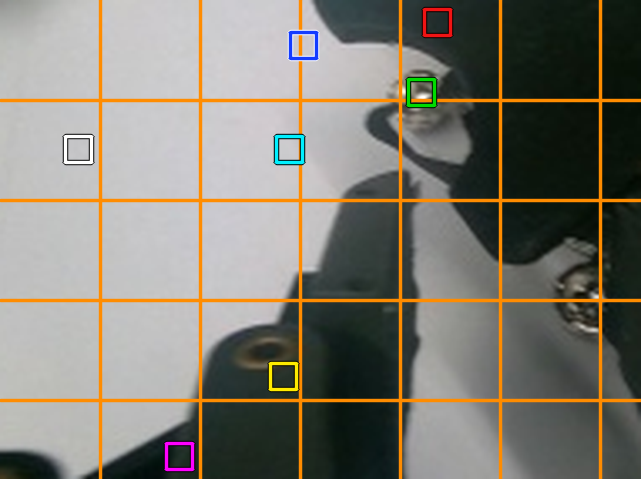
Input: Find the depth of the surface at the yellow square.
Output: ~67 millimeters
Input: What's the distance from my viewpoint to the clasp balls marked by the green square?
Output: ~146 millimeters
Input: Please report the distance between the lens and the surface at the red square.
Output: ~113 millimeters
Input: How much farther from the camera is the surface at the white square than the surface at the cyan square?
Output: ~31 millimeters
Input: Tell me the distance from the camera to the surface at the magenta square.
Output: ~60 millimeters
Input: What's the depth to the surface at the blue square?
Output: ~178 millimeters
